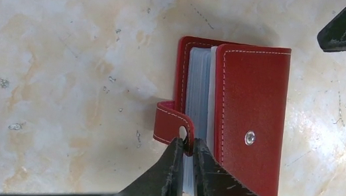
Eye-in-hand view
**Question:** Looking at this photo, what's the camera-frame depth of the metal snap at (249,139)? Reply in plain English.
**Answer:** I'd estimate 0.164m.

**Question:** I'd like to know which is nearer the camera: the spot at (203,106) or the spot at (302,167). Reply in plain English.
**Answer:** The spot at (203,106) is closest.

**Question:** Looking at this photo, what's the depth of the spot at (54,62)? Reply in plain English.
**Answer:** 0.162m, roughly.

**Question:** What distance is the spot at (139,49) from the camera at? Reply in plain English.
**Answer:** Close to 0.175m.

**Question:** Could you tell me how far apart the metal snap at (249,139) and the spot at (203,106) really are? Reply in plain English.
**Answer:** Approximately 0.035m.

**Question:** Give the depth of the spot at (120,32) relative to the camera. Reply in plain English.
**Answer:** That's 0.170m.

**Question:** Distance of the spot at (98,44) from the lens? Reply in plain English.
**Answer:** About 0.167m from the camera.

